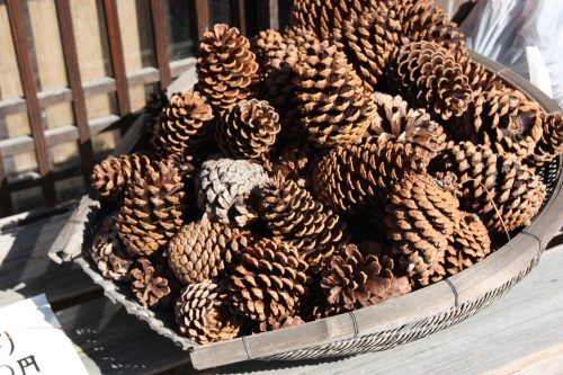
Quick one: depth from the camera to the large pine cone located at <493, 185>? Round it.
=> Around 40in.
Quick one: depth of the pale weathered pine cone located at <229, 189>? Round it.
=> Around 39in.
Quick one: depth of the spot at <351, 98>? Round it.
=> Around 39in.
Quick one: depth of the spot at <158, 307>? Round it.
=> Around 39in.
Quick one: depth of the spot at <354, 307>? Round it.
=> Around 37in.
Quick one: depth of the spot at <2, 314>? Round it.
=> Around 43in.
